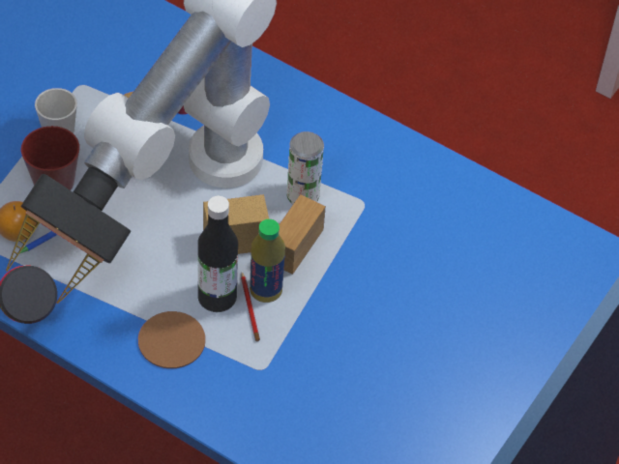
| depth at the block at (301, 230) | 8.9 ft. |
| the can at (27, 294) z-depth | 8.4 ft. |
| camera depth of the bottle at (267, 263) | 8.6 ft. |
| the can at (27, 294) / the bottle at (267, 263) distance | 1.2 ft. |
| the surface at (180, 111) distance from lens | 9.6 ft. |
